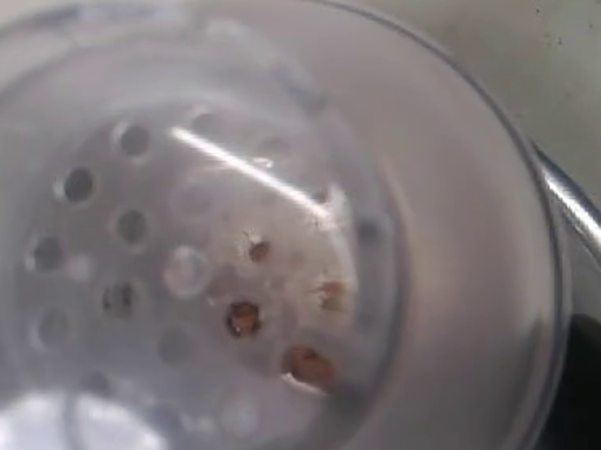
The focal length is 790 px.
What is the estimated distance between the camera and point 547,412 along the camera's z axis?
11.5cm

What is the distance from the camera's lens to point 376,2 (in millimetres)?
285

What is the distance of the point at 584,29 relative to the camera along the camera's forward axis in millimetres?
270

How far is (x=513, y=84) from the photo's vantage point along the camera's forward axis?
0.892ft

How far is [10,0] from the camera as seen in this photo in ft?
1.012

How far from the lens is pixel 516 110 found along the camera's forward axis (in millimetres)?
271
